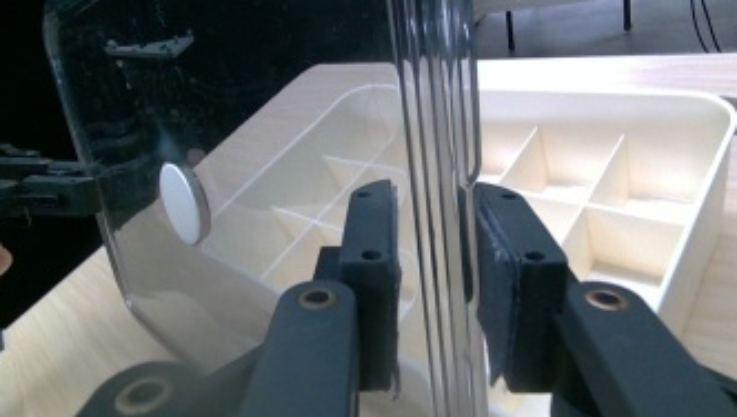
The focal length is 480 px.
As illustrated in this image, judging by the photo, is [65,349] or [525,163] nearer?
[525,163]

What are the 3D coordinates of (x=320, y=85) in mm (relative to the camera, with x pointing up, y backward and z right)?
(40, -157, -15)

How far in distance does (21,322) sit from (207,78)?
0.491 metres

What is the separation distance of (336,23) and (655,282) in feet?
0.741

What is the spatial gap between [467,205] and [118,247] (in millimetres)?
302

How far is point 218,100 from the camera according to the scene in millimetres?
199

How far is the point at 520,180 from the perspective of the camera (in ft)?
1.033

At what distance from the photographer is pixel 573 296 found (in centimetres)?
7.2

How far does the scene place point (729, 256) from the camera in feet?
0.824

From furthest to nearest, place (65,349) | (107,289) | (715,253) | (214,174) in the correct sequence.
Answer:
(107,289) → (65,349) → (715,253) → (214,174)

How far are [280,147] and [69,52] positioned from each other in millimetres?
183

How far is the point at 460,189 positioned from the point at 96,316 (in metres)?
0.496

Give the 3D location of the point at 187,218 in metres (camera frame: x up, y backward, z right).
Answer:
(-0.005, -0.243, -0.089)

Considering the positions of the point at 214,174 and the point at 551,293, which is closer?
the point at 551,293

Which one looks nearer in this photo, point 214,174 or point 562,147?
point 214,174

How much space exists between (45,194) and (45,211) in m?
0.012

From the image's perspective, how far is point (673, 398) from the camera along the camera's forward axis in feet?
0.170

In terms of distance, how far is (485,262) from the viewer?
88 mm

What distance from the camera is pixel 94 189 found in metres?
0.313

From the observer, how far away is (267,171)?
7.67 inches

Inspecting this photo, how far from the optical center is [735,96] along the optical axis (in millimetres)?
331

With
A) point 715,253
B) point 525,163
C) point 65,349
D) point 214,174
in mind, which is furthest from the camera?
point 65,349

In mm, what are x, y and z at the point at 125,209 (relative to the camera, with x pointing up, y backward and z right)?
(0, -297, -146)
